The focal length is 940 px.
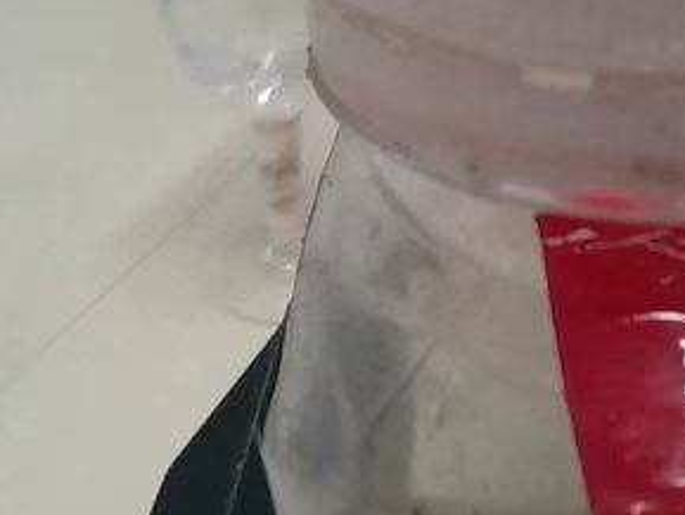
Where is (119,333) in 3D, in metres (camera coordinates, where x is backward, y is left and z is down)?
(-0.382, 0.084, 0.029)

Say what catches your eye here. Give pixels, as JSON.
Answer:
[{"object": "bottle", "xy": [671, 326]}]

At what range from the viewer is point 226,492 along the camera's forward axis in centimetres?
6.6

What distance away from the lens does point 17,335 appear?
386 millimetres

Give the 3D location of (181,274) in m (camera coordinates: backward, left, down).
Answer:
(-0.409, 0.066, 0.006)

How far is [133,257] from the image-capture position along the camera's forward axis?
41.8cm

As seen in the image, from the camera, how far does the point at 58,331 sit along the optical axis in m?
0.39

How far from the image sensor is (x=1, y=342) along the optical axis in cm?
38.4

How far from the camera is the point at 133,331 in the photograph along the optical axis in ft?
1.26

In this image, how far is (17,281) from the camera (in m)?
0.41

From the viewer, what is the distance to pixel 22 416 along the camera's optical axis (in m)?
0.35
